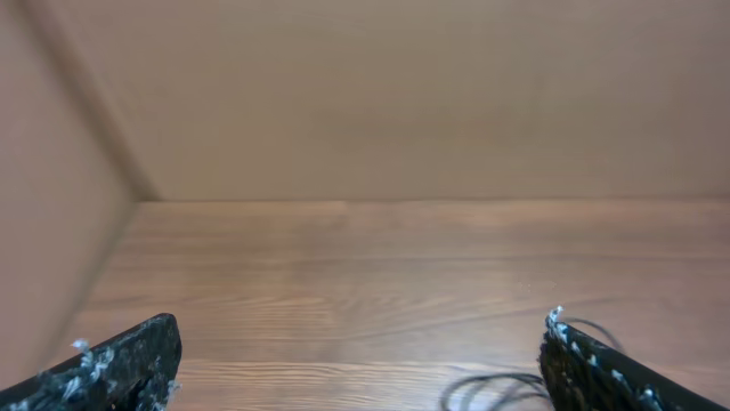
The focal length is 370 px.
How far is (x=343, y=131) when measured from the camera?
749 mm

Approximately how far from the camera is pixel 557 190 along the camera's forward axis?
851 mm

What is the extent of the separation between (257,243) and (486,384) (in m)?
0.518

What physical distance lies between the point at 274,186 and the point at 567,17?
0.651m

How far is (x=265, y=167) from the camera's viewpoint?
0.820 meters

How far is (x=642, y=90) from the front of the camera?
26.39 inches

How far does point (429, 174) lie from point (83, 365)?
787mm

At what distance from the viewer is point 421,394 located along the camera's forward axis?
1.923 feet

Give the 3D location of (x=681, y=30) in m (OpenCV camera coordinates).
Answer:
(0.509, -0.285, 0.593)

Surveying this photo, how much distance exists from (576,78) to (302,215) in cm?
61.0

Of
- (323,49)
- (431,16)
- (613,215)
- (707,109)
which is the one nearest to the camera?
(431,16)

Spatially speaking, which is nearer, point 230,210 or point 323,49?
point 323,49

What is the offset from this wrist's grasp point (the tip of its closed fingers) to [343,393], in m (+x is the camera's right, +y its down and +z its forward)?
(-0.035, 0.265, 0.496)

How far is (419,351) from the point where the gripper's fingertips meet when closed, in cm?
58.5

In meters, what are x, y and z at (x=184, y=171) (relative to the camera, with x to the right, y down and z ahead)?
(-0.412, -0.079, 0.836)

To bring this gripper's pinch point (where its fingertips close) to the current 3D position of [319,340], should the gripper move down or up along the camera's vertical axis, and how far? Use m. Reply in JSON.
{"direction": "down", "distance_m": 0.202}

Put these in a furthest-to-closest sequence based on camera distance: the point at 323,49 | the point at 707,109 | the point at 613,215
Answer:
the point at 613,215
the point at 707,109
the point at 323,49

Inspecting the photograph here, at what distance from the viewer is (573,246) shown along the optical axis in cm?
77.2

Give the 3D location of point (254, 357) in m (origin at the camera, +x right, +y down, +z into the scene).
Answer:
(-0.191, 0.259, 0.633)

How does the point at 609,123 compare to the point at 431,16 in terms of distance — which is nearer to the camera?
the point at 431,16

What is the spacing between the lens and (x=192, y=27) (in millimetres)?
608

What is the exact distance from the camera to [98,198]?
78.9 centimetres

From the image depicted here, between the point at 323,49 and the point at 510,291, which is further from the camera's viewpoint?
the point at 510,291

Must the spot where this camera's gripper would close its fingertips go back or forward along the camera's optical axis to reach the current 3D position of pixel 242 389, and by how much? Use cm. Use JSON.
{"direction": "forward", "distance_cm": 50.3}

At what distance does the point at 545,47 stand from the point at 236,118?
0.577 metres

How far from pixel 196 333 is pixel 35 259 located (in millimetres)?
305

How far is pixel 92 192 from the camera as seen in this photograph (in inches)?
30.51
